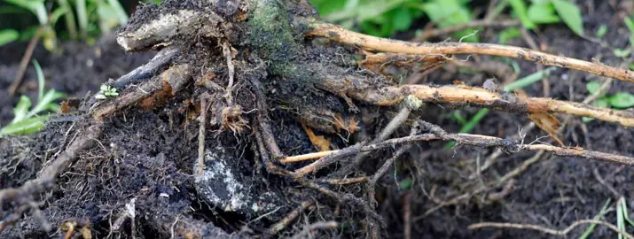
pixel 454,96 camera distance:
41.0cm
range to the green grass blade at 506,88:
48.9cm
estimated depth of pixel 249,195:
39.6cm
estimated depth of pixel 613,90:
47.4cm
pixel 388,53 distance from lens:
42.2cm
the green grass blade at 506,88 / pixel 454,96 distance:
8.9cm
